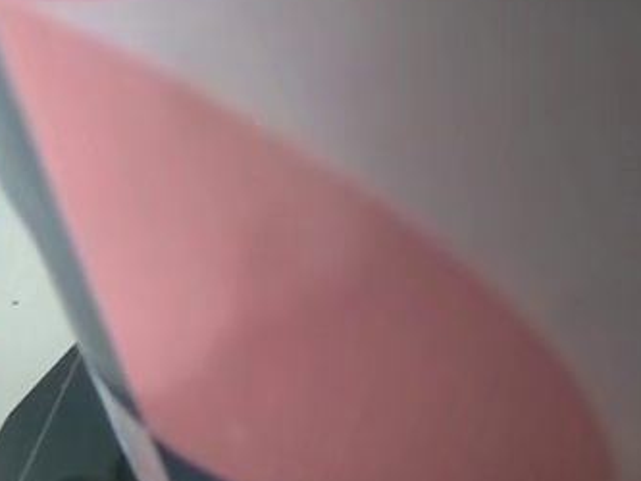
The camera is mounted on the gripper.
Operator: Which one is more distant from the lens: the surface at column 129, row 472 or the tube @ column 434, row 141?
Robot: The surface at column 129, row 472 is more distant.
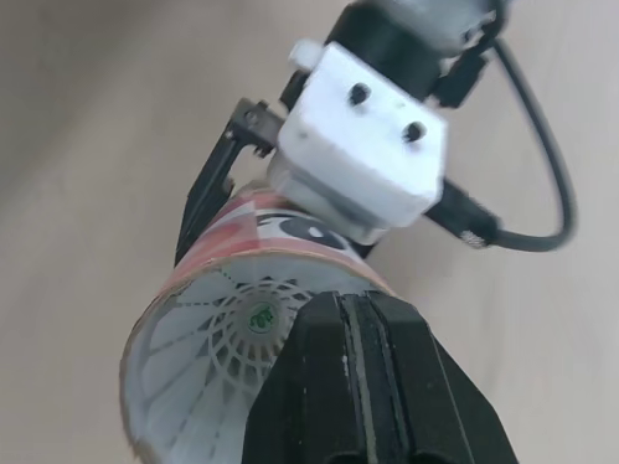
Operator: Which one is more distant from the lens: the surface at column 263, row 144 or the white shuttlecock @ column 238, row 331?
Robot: The surface at column 263, row 144 is more distant.
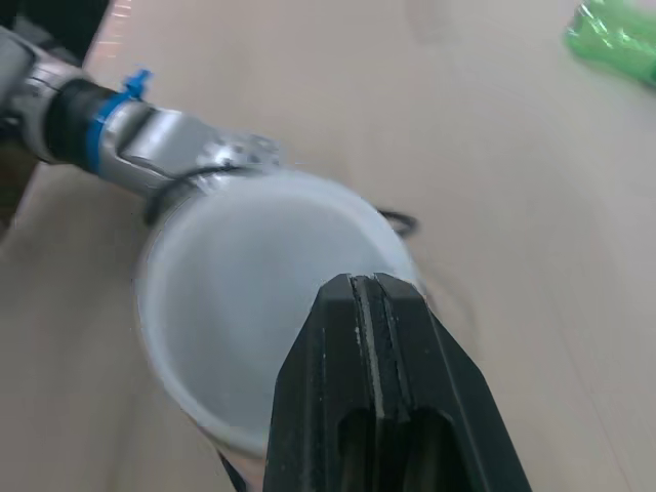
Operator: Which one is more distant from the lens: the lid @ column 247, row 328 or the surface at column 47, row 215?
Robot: The surface at column 47, row 215 is more distant.
